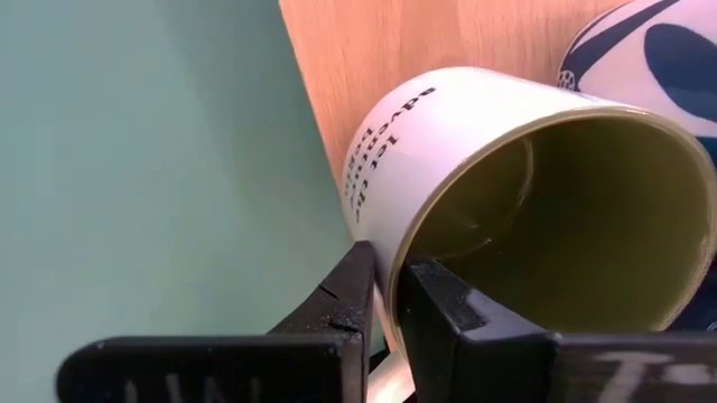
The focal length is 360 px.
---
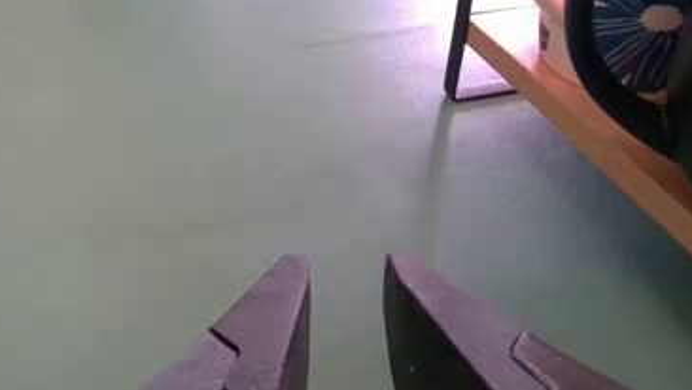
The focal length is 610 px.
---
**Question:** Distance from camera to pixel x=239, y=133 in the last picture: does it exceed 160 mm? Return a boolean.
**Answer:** True

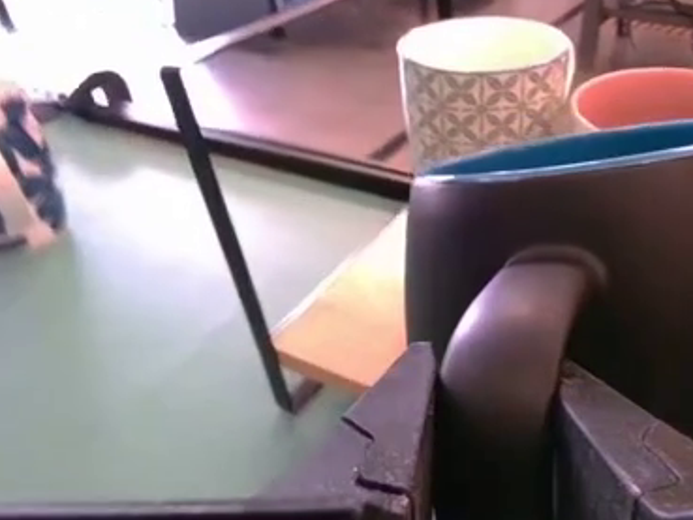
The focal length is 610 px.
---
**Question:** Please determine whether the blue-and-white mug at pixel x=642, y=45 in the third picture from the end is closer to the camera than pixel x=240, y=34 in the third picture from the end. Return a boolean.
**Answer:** True

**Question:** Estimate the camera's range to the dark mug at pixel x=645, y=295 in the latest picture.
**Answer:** Along the camera's viewing axis, the dark mug at pixel x=645, y=295 in the latest picture is 98 mm out.

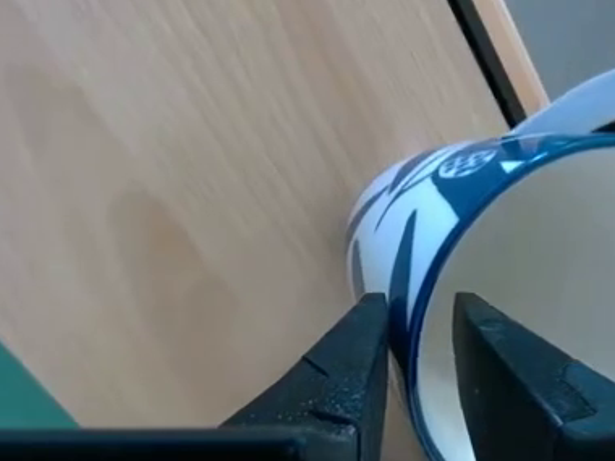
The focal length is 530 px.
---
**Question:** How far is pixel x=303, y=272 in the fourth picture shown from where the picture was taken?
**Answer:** The camera is separated from pixel x=303, y=272 in the fourth picture shown by 206 mm.

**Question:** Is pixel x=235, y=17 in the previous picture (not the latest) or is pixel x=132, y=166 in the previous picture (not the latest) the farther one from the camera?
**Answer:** When pixel x=235, y=17 in the previous picture (not the latest) and pixel x=132, y=166 in the previous picture (not the latest) are compared by camera distance, the farther is pixel x=235, y=17 in the previous picture (not the latest).

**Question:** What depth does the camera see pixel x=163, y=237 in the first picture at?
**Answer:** Pixel x=163, y=237 in the first picture appears at a camera distance of 220 mm.

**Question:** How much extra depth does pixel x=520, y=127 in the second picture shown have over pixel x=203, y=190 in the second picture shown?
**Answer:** Seen from the camera, pixel x=520, y=127 in the second picture shown lies further off than pixel x=203, y=190 in the second picture shown by about 52 mm.

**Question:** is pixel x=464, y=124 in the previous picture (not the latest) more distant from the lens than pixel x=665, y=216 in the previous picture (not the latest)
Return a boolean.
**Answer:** True

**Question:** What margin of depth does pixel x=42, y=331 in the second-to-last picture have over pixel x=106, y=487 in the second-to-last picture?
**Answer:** Relative to pixel x=106, y=487 in the second-to-last picture, pixel x=42, y=331 in the second-to-last picture is further back by 105 mm.

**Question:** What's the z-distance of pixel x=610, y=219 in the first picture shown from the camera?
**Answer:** Measured from the camera, pixel x=610, y=219 in the first picture shown is 137 mm away.

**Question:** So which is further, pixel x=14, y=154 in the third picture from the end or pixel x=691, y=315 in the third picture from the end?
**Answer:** Of pixel x=14, y=154 in the third picture from the end and pixel x=691, y=315 in the third picture from the end, the camera is farther from pixel x=14, y=154 in the third picture from the end.

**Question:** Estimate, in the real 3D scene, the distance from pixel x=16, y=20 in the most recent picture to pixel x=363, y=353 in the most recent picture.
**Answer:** The distance from pixel x=16, y=20 in the most recent picture to pixel x=363, y=353 in the most recent picture is 168 mm.

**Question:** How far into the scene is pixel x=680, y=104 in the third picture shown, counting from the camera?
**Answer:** The picture puts pixel x=680, y=104 in the third picture shown at a depth of 279 mm.

